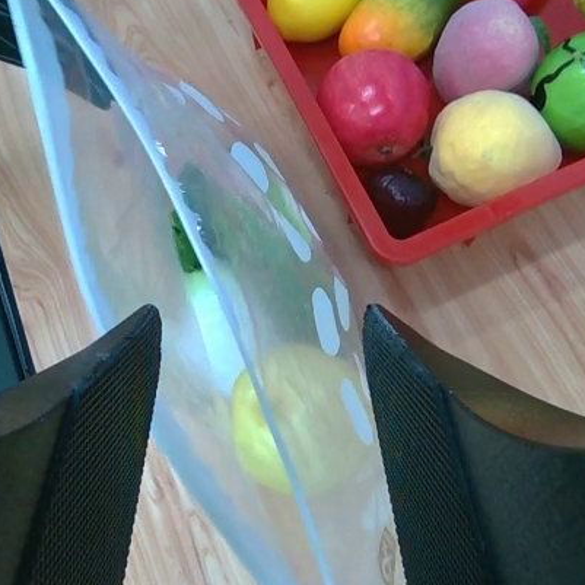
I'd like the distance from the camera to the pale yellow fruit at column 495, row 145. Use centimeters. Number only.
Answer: 35
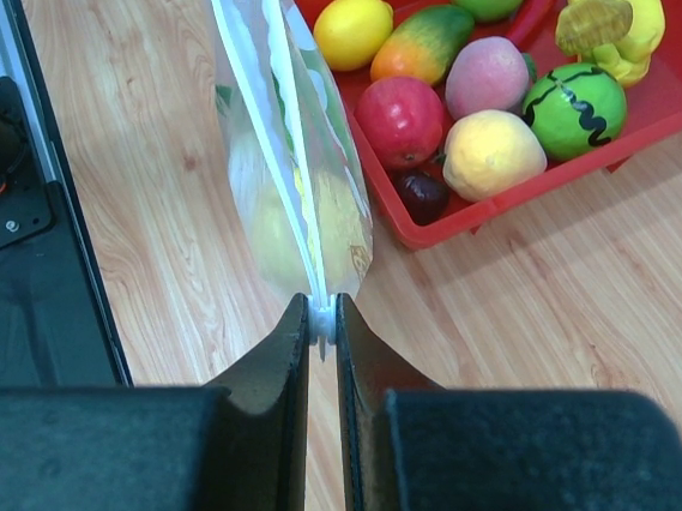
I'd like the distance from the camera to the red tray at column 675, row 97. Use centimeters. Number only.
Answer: 46
